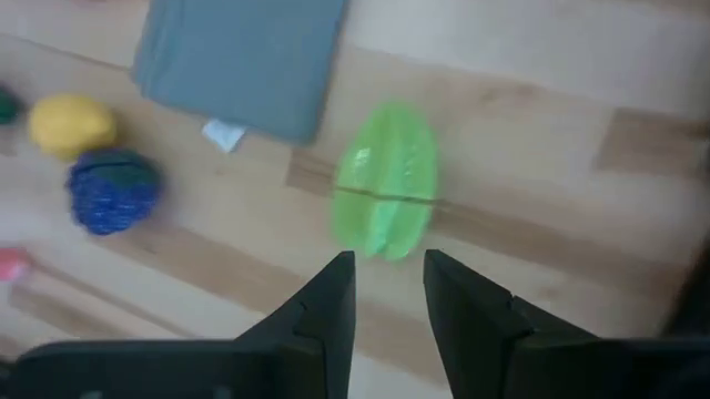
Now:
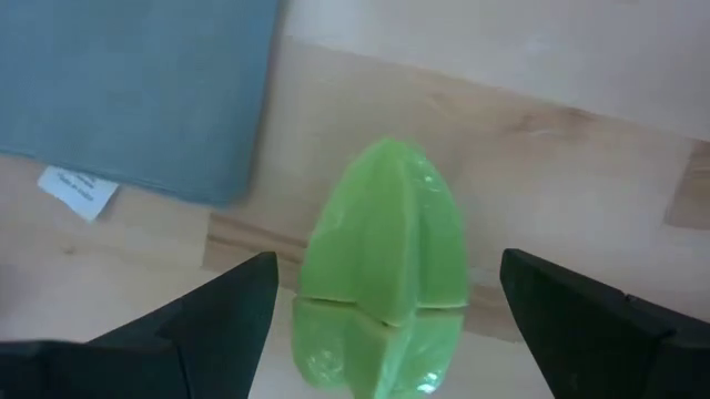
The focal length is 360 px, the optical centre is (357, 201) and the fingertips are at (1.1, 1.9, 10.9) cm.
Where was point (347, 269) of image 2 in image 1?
[361, 170]
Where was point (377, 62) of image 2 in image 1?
[399, 57]
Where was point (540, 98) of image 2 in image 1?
[504, 77]
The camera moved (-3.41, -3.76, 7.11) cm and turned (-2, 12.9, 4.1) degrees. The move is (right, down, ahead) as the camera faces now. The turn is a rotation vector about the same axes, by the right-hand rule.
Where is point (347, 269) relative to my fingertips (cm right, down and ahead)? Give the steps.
Same point in image 1: (361, 170)
Lens distortion: small
Without the rotation = (361, 170) rotated by (2, -12.9, -4.1) degrees = (276, 159)
Shift in y = 159 - 269 = -110 px
Pixels from centre = 159 - 201 = -42 px
Depth = (focal length * move down - pixels from centre * move ahead) / shift = (360 * (-3.76) - (-42) * 7.11) / (-110) = (-1353.6 - (-298.62)) / (-110) = -1054.98 / (-110) = 9.6 cm
Right of the camera = (x - centre x) * depth / focal length = (347 - 357) * 9.6 / 360 = -0.3 cm
Down from the camera = (y - centre y) * depth / focal length = (269 - 201) * 9.6 / 360 = 1.8 cm
Offset = (right, down, depth) - fingertips = (-0.3, 1.8, 9.6) - (1.1, 1.9, 10.9) = (-1.4, -0.1, -1.3) cm
Between the fingers? yes
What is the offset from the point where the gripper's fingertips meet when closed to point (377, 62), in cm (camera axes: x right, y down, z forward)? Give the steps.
Same point in image 1: (399, 57)
Lens distortion: small
Without the rotation = (399, 57) rotated by (2, -12.9, -4.1) degrees = (307, 42)
Shift in x = 307 - 377 = -70 px
Pixels from centre = 307 - 357 = -50 px
Depth = (focal length * move right - pixels from centre * move ahead) / shift = (360 * (-3.41) - (-50) * 7.11) / (-70) = (-1227.6 - (-355.5)) / (-70) = -872.1 / (-70) = 12.5 cm
Right of the camera = (x - centre x) * depth / focal length = (377 - 357) * 12.5 / 360 = 0.7 cm
Down from the camera = (y - centre y) * depth / focal length = (62 - 201) * 12.5 / 360 = -4.8 cm
Offset = (right, down, depth) - fingertips = (0.7, -4.8, 12.5) - (1.1, 1.9, 10.9) = (-0.4, -6.7, 1.6) cm
Between the fingers? no
